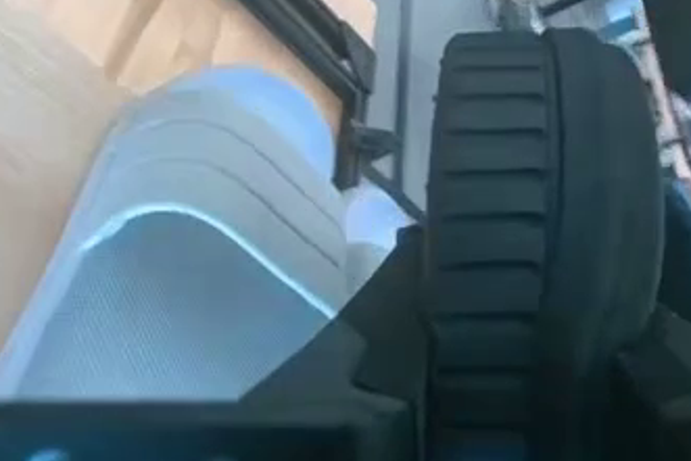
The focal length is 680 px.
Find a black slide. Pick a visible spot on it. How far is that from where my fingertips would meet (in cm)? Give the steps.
Where the fingertips would meet: at (473, 270), depth ~ 10.9 cm
Black slide: at (541, 284), depth ~ 7.0 cm
Forward = object depth - fingertip depth = 7.0 - 10.9 = -3.9 cm
Right of the fingertips ~ 0.3 cm
Down from the fingertips ~ -0.5 cm
Total distance = sqrt(forward**2 + right**2 + down**2) = sqrt((-3.9)**2 + 0.3**2 + (-0.5)**2) = 3.9 cm
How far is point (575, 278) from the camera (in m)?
0.071
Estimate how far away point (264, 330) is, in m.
0.255
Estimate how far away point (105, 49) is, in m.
0.476
